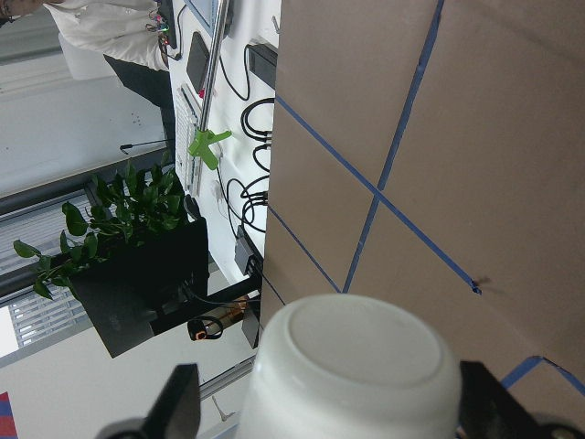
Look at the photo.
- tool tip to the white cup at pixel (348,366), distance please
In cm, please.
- ~5.3 cm
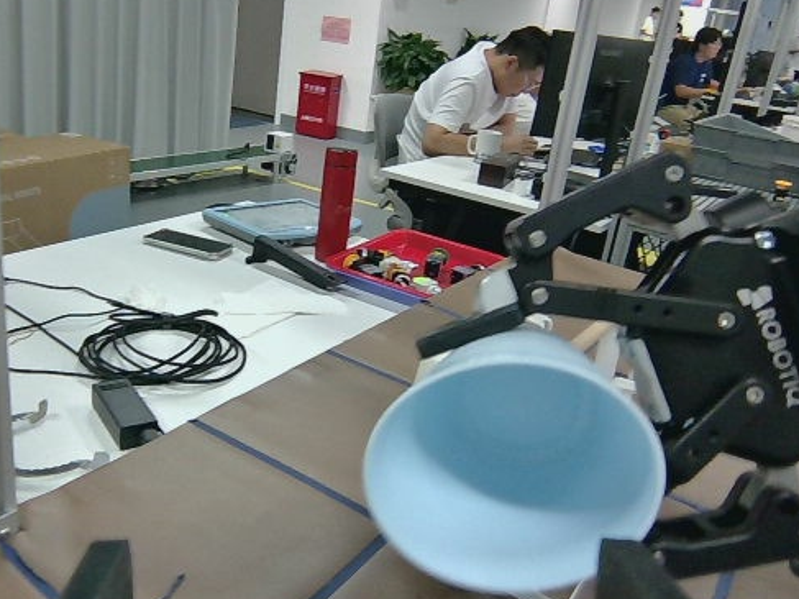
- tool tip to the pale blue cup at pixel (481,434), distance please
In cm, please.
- ~15.3 cm
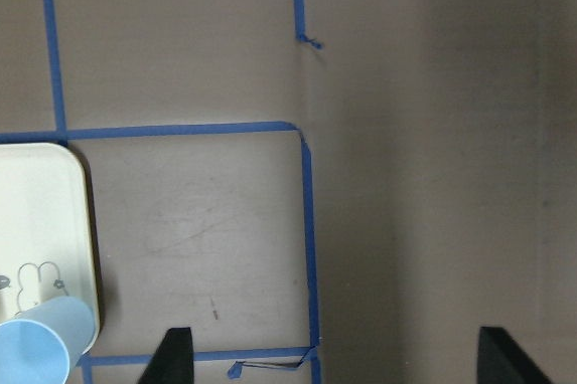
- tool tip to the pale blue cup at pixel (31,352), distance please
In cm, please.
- ~37.4 cm
